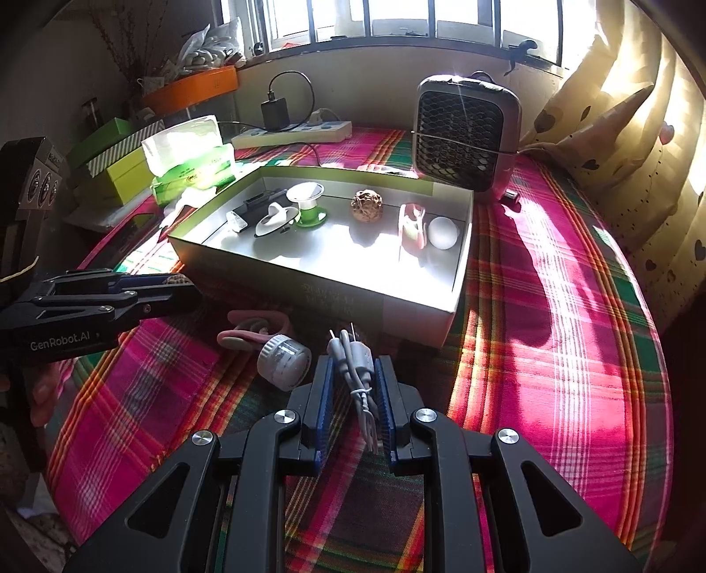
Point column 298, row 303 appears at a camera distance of seven inches.
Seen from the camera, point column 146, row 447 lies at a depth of five inches.
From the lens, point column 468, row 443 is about three inches away.
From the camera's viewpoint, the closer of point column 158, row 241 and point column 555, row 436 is point column 555, row 436.
